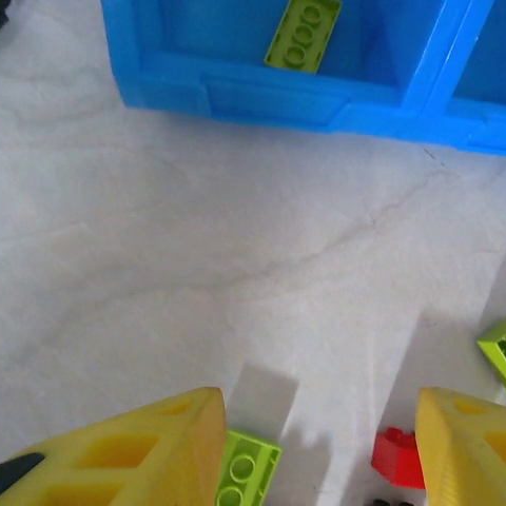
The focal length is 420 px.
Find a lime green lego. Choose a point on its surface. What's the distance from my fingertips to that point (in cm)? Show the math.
Where the fingertips would meet: at (320, 410), depth ≈ 9.3 cm
Lime green lego: at (307, 23), depth ≈ 26.0 cm
Ahead = object depth - fingertip depth = 26.0 - 9.3 = 16.7 cm
Right of the fingertips ≈ -0.7 cm
Down from the fingertips ≈ -18.1 cm
Straight-line distance = √(ahead² + right² + down²) = √(16.7² + (-0.7)² + (-18.1)²) = 24.6 cm
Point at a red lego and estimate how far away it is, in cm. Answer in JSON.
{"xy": [396, 461], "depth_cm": 21.2}
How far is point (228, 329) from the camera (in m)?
0.232
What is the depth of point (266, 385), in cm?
23.2
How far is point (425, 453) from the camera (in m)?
0.085
